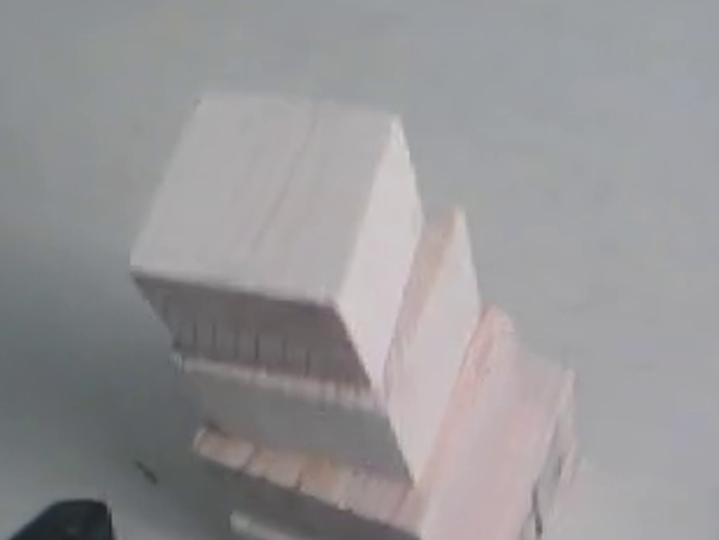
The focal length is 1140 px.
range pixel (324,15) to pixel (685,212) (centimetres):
18.7
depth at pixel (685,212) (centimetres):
43.9
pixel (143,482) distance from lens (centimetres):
42.2
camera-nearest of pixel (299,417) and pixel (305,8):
pixel (299,417)
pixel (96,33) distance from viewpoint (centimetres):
53.3
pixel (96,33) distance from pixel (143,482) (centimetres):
22.1
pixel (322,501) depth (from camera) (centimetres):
26.4
